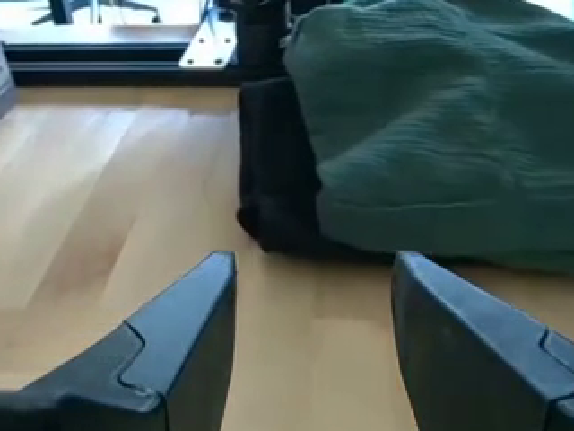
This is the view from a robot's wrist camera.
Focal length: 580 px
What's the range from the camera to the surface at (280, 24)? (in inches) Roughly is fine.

approx. 22 inches

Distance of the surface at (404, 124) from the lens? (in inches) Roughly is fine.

approx. 15 inches

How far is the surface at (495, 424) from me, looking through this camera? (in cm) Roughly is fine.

approx. 7 centimeters

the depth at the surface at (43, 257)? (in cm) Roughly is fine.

approx. 41 centimeters

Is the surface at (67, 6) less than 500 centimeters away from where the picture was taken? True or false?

true

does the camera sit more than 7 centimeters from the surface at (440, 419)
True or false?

true

